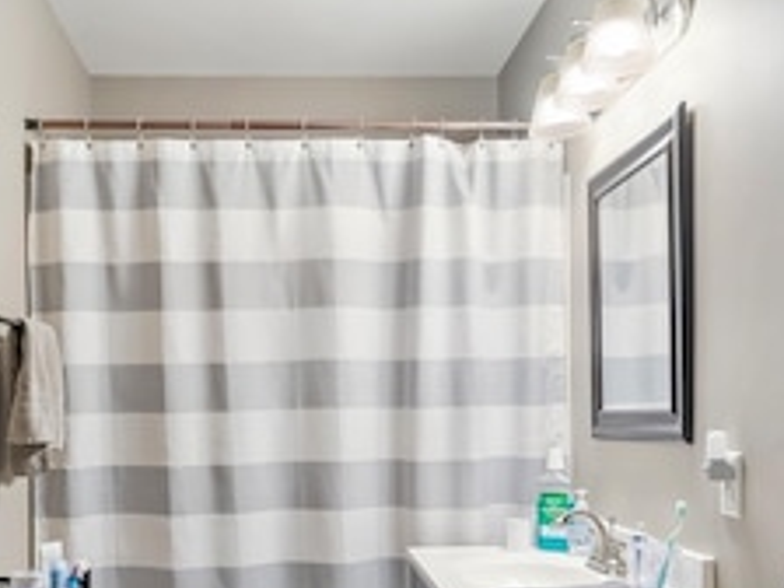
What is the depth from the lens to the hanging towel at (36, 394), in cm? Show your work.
Opposite edges: (37, 316), (36, 473)
Actual span across the line of sight ≈ 36.9 cm
Apparent span = √((37 − 36)² + (473 − 316)²) = 157 px
Focal length ≈ 950 px
Distance = focal length × actual span / apparent span = 950 × 36.9 / 157 = 223.3 cm
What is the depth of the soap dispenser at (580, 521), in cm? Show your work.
Opposite edges: (586, 489), (580, 556)
Actual span across the line of sight ≈ 16.8 cm
Apparent span = √((586 − 580)² + (556 − 489)²) = 67 px
Distance = focal length × actual span / apparent span = 950 × 16.8 / 67 = 238.2 cm
